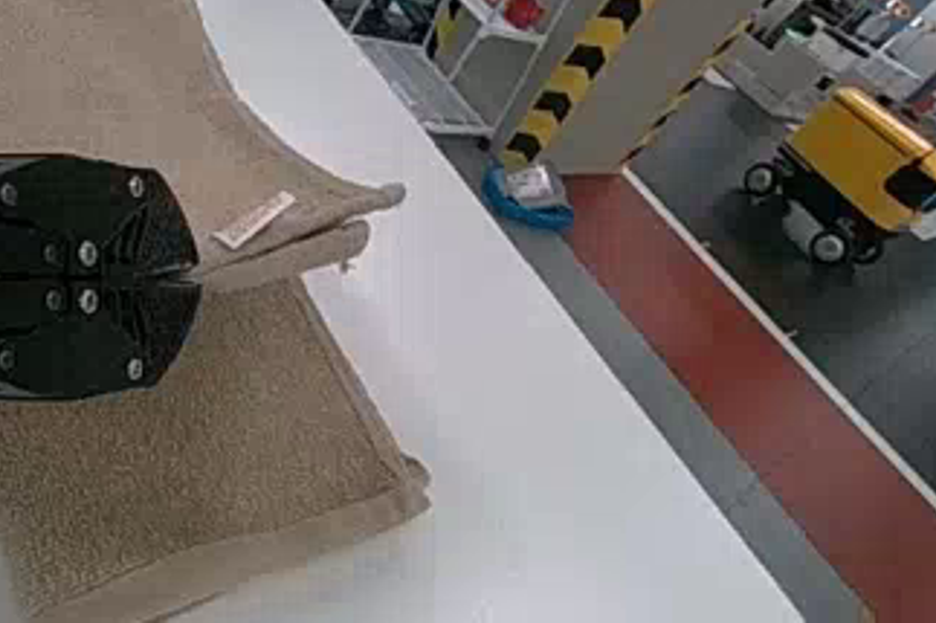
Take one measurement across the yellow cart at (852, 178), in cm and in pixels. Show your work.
True size ≈ 72.7 cm
Edges: (804, 125), (900, 230)
Apparent size = √((900 − 804)² + (230 − 125)²) = 142 px
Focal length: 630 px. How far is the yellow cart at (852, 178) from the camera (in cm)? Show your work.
Distance from the camera = focal length × true size ÷ apparent size = 630 × 72.7 ÷ 142 = 322.5 cm
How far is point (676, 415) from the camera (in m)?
1.88
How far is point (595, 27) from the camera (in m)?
2.10
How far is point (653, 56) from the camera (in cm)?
230.7
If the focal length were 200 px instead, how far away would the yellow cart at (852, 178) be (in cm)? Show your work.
Distance from the camera = focal length × true size ÷ apparent size = 200 × 72.7 ÷ 142 = 102.4 cm
